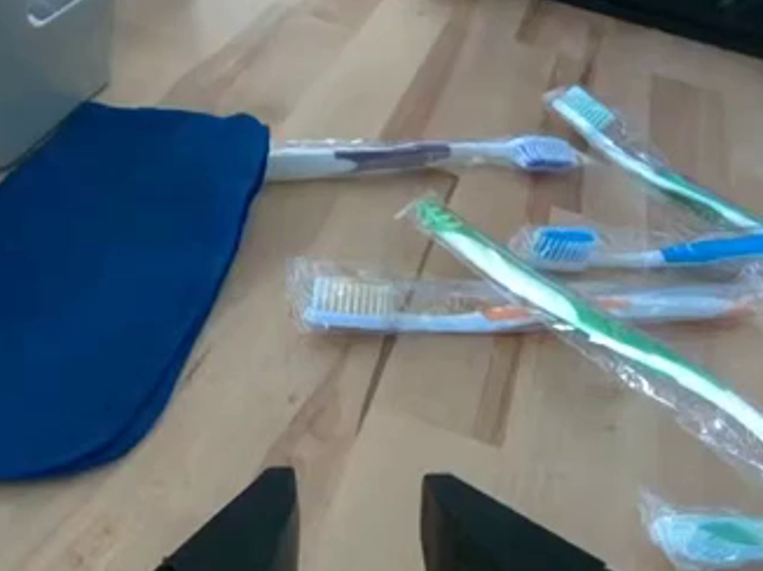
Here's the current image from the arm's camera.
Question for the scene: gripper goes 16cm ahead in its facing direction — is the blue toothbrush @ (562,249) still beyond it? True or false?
True

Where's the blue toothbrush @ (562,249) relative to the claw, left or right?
The answer is right.

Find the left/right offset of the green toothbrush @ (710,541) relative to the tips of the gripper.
Roughly 104mm to the right for the green toothbrush @ (710,541).

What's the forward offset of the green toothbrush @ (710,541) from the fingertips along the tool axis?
Roughly 82mm ahead of the tips.

